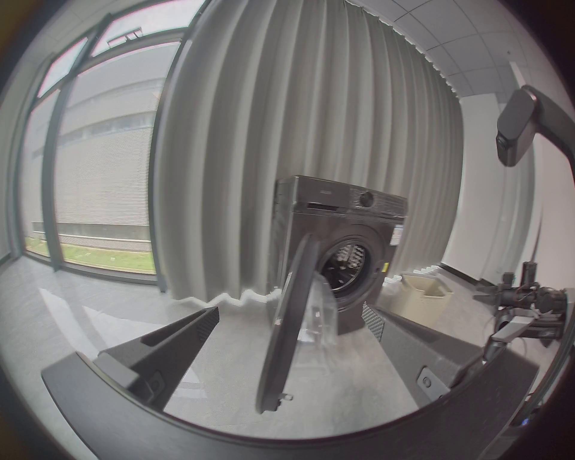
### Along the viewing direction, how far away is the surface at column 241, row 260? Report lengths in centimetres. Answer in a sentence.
The image puts the surface at column 241, row 260 at a depth of 93.9 cm.

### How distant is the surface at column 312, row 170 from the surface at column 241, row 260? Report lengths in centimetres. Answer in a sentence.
The straight-line distance between the surface at column 241, row 260 and the surface at column 312, row 170 is 71.3 cm.

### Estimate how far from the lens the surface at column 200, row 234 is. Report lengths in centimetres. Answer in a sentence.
The camera's distance to the surface at column 200, row 234 comes out to 78.8 cm.

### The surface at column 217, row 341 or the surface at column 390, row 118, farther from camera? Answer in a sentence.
Of the pair the surface at column 217, row 341 and the surface at column 390, row 118, the one farther out is the surface at column 390, row 118.

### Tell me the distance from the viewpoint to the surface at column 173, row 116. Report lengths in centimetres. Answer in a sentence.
Along the camera's viewing axis, the surface at column 173, row 116 is 58.6 cm out.

